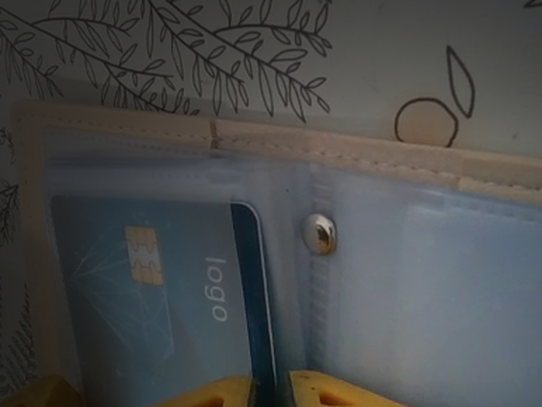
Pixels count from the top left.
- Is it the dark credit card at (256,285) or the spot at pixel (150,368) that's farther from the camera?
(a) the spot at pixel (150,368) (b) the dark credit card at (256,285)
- a
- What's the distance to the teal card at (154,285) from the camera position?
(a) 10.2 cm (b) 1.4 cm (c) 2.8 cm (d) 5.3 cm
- a
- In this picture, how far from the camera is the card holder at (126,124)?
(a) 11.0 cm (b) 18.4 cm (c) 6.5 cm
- a
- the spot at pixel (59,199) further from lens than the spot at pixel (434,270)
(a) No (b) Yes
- b
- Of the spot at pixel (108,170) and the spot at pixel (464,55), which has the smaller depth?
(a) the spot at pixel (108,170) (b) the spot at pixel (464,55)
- b
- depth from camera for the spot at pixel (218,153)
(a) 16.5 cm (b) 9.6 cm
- b
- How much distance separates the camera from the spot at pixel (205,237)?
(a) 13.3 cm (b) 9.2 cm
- b
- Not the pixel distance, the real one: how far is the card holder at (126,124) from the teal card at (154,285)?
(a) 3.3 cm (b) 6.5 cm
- a
